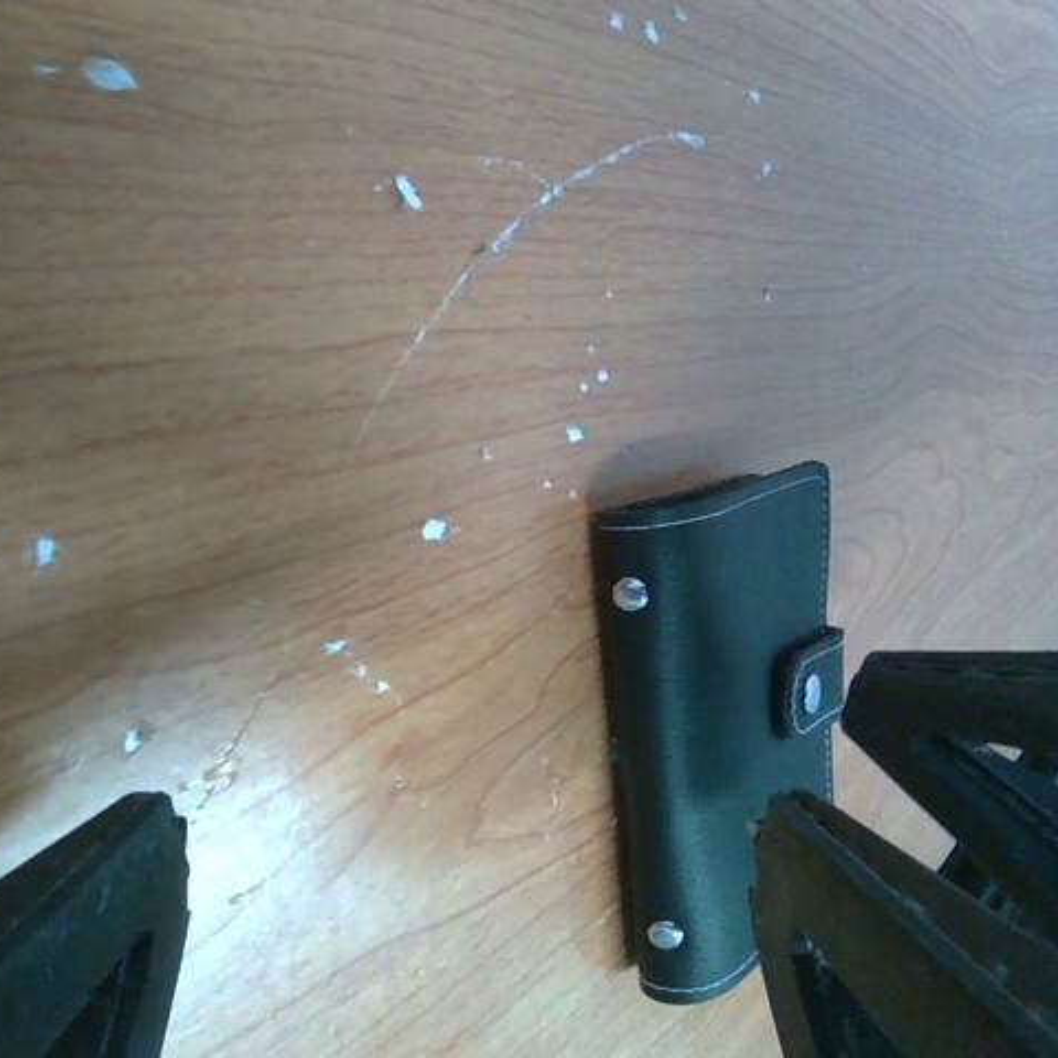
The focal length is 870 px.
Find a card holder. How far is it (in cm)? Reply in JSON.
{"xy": [721, 651], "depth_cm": 17.8}
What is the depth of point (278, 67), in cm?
12.4
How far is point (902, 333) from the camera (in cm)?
28.7
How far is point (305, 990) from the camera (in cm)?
13.2
